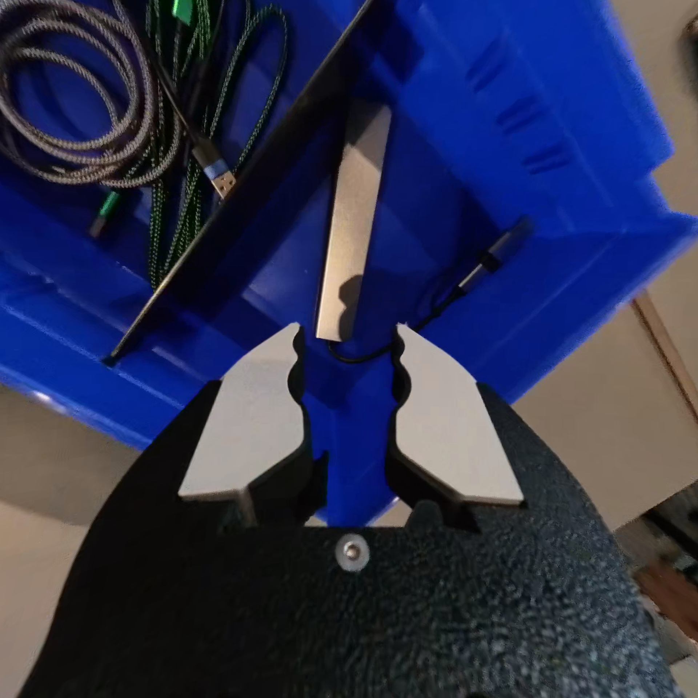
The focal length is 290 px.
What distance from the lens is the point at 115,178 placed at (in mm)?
160

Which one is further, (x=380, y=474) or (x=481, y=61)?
(x=380, y=474)

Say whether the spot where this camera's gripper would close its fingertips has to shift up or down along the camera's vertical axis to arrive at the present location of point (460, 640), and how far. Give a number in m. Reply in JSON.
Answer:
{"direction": "down", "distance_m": 0.050}

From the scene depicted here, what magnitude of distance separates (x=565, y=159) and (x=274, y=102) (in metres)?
0.150

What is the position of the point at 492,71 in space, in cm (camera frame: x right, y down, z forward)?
(5.7, -11.1, 11.7)

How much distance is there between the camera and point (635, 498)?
1.071 feet

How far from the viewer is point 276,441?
0.240 ft

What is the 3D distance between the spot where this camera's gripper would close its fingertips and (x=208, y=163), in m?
0.116

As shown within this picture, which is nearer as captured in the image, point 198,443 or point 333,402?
point 198,443

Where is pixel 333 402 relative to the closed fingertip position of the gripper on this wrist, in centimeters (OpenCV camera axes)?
(-1.3, 5.3, 9.5)

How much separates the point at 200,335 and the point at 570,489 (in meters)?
0.194

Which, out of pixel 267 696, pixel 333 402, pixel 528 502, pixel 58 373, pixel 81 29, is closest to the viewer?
pixel 267 696

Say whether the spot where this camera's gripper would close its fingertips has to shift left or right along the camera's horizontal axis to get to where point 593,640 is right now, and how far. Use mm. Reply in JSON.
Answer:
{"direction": "right", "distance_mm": 34}

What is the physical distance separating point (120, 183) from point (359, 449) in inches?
7.92

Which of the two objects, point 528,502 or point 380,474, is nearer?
point 528,502

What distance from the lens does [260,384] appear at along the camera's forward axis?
0.299 ft

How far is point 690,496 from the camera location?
1448mm

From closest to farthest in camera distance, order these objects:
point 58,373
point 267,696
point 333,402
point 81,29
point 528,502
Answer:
point 267,696, point 528,502, point 58,373, point 81,29, point 333,402

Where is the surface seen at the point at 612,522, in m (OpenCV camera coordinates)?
(0.304, 0.201, 0.338)

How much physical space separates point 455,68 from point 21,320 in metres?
0.211

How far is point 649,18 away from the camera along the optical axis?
0.163 meters

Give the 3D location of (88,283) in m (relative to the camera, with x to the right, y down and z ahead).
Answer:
(-0.138, -0.035, 0.155)

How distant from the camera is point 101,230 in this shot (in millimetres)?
165

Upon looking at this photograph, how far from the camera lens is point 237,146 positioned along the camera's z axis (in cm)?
16.8

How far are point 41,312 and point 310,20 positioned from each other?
193 millimetres

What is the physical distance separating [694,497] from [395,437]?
2.310m

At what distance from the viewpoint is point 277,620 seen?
0.042 meters
